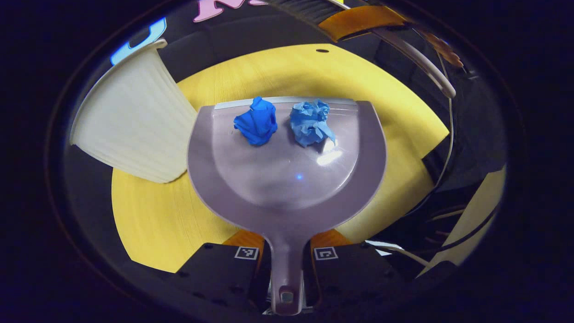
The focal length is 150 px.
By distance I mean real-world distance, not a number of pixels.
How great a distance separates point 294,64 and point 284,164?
378 mm

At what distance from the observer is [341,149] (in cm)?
15.8

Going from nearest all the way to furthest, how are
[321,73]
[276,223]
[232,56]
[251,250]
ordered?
1. [251,250]
2. [276,223]
3. [321,73]
4. [232,56]

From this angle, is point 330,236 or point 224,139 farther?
point 224,139

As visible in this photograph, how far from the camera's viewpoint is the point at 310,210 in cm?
13.4

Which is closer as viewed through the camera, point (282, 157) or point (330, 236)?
point (330, 236)

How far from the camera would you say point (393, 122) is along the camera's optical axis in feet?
0.754

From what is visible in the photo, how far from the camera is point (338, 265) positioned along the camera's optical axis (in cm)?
5.7

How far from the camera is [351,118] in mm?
166

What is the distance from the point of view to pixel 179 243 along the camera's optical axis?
0.164m

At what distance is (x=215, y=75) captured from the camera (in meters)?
0.373

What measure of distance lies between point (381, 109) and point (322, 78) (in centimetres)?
16.5

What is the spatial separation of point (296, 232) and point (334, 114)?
154 millimetres

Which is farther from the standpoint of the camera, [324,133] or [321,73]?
[321,73]

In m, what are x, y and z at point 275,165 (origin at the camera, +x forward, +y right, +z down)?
(0.156, -0.012, 0.005)

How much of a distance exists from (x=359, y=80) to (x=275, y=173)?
1.153 feet

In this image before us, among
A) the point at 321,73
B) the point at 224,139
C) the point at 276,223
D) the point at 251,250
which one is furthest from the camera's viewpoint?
the point at 321,73

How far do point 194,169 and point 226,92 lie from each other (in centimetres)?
27.8

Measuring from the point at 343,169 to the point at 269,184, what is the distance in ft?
0.265

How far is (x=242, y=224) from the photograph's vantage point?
10.9 cm

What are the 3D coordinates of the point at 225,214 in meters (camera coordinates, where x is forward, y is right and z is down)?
(0.111, -0.053, 0.051)

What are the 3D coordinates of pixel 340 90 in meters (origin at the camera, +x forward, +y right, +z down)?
(0.277, 0.120, -0.178)

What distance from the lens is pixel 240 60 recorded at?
40.1cm
